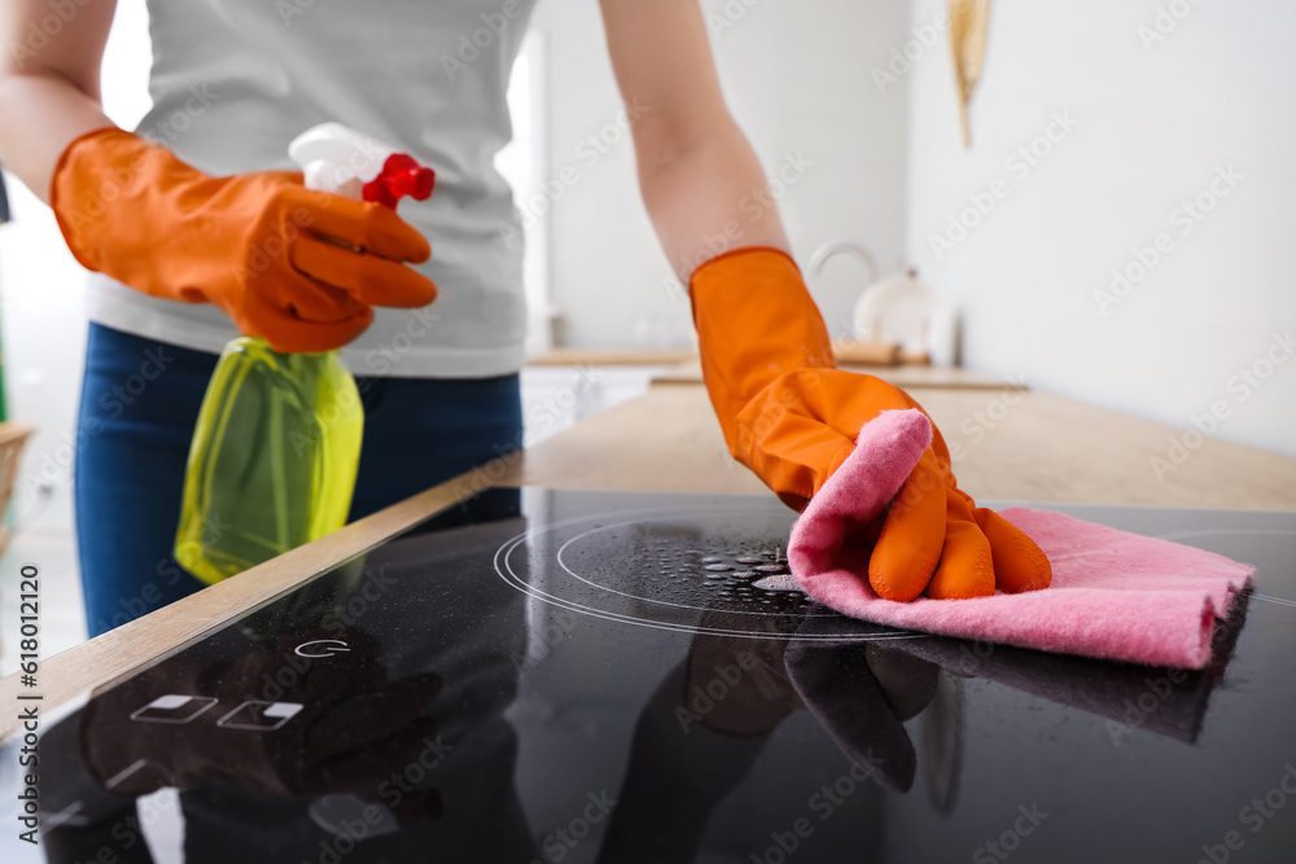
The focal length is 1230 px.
Q: What is the maximum extent of the spray bottle, in cm? A rough figure will do. Just the number.
A: 28
Q: How wide is the spray bottle, for grasping purposes, in cm? A rough figure will do. Just the number.
A: 10
Q: Check which of the blue jeans and the white spray nozzle is farther from the camera.
A: blue jeans
